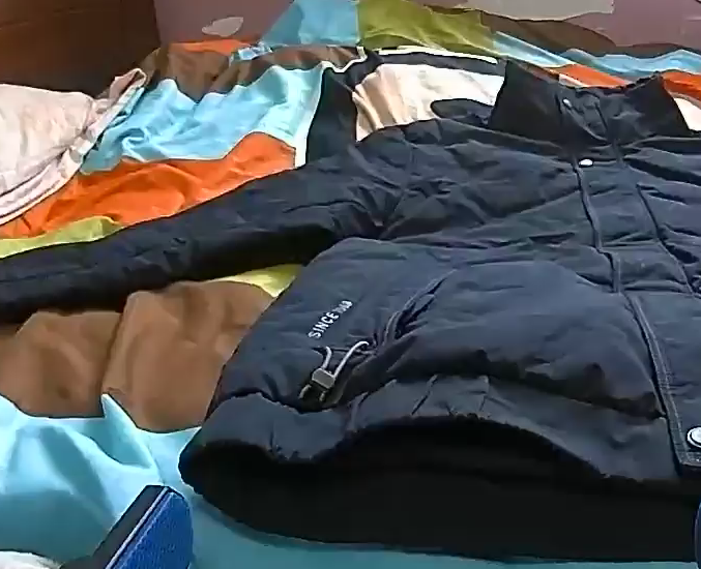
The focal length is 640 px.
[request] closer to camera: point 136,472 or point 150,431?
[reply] Point 136,472.
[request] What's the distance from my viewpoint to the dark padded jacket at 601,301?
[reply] Around 31.3cm.
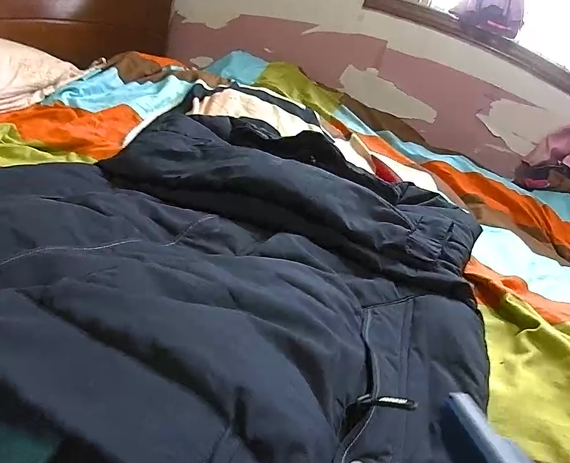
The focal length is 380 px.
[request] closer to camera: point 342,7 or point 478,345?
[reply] Point 478,345.
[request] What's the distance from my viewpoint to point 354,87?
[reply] Around 137.4cm.
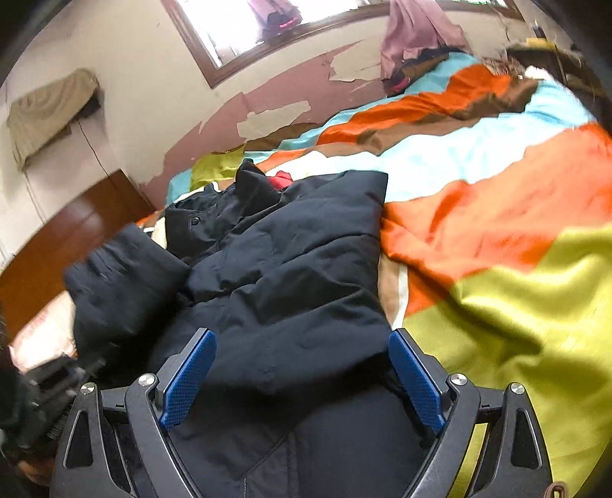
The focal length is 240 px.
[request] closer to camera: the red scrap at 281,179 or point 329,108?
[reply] The red scrap at 281,179.
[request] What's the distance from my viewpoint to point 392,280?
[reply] Around 18.6cm.
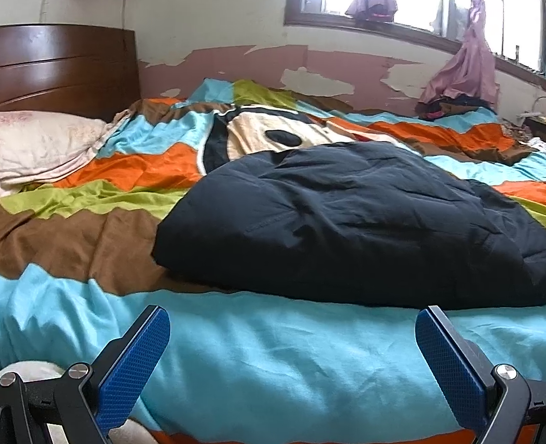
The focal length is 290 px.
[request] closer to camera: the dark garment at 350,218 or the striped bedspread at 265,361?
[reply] The striped bedspread.
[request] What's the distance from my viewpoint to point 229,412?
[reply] Around 17.9cm.
